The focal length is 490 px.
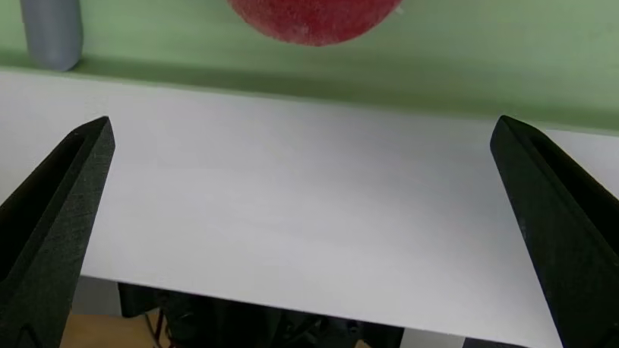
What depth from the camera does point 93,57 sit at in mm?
224

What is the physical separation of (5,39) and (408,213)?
218 mm

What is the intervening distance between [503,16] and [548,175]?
12.6 cm

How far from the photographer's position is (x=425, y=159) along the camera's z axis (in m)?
0.241

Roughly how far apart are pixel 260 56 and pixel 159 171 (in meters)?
0.088

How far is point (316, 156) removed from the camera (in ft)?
0.804

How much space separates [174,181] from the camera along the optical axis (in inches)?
10.29

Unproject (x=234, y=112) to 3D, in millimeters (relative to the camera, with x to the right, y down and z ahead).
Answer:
(-37, -30, 236)

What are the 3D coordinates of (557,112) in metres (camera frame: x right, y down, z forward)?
(0.105, -0.027, 0.221)

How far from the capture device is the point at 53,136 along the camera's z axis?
9.97 inches

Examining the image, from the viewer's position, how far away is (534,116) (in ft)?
0.731

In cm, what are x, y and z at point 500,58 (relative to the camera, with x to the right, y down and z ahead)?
(7.8, -4.8, 21.1)

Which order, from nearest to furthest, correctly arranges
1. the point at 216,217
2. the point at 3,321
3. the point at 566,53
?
the point at 3,321
the point at 566,53
the point at 216,217

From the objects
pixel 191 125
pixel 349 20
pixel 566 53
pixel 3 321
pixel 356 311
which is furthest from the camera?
pixel 356 311

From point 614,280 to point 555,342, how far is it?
24.6 cm

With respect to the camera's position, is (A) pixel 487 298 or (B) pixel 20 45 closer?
(B) pixel 20 45

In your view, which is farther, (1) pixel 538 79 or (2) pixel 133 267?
(2) pixel 133 267

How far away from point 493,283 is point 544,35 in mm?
134

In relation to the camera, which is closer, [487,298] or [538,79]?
[538,79]

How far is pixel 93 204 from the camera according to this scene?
102 millimetres

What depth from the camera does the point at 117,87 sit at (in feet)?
0.770

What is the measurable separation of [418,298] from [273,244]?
8.7 cm

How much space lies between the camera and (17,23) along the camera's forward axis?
0.219 metres
